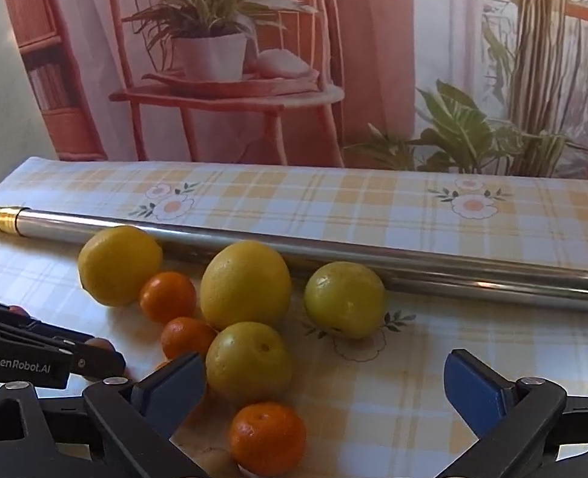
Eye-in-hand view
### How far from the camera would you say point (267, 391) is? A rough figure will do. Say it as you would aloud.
nine inches

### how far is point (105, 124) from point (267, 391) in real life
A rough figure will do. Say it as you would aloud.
thirty-two inches

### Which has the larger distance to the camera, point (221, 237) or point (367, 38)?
point (367, 38)

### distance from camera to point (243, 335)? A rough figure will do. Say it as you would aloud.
nine inches

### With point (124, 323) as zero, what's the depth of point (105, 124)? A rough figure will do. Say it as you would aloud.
twenty-two inches

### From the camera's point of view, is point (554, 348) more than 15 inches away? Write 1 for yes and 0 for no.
0

